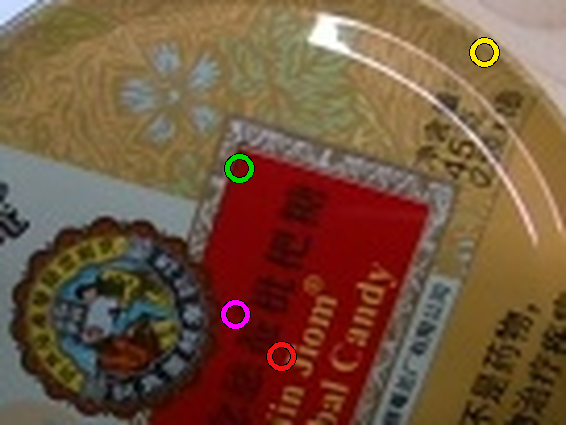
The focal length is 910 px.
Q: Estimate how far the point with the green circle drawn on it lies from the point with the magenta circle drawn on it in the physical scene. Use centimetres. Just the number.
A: 1.3
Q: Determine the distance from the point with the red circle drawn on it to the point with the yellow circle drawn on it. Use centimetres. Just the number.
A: 3.1
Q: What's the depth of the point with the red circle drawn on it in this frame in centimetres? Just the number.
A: 8.2
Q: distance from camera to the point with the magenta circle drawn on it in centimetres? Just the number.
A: 8.1
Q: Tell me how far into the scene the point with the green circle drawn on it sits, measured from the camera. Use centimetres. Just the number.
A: 7.8
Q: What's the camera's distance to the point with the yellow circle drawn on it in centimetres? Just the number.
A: 8.0
